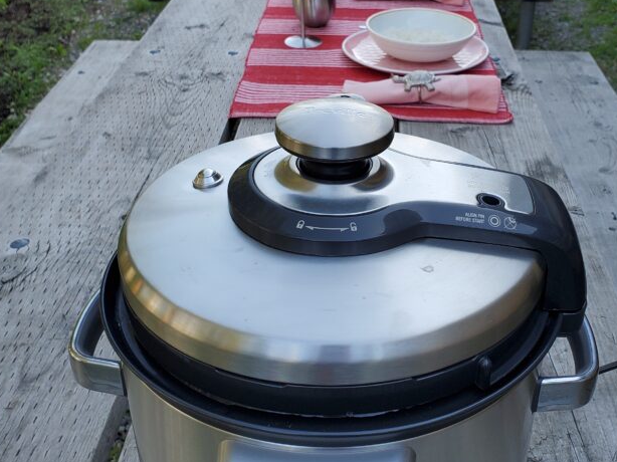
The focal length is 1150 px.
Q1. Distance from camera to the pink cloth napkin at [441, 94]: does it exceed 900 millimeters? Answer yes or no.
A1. Yes.

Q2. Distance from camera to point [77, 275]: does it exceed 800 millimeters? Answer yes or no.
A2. Yes.

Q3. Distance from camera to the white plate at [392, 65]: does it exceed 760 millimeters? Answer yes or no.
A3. Yes.

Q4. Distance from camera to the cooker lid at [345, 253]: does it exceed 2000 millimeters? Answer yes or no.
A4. No.

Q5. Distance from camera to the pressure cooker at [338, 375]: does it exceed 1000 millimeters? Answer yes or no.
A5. No.

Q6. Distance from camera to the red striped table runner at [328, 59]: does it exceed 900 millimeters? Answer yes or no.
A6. Yes.

